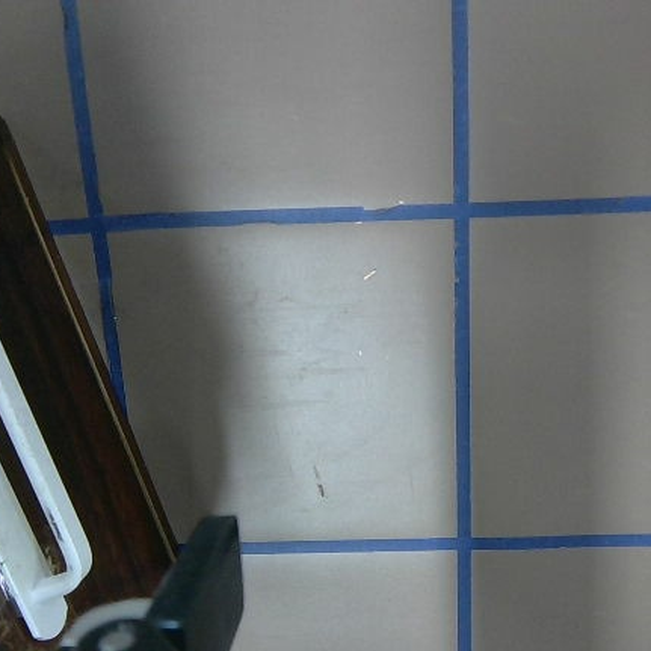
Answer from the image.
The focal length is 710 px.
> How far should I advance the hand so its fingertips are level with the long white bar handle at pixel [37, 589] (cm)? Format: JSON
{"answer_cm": 15.9}
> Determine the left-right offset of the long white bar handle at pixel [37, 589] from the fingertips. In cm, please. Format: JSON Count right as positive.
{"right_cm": -19.1}
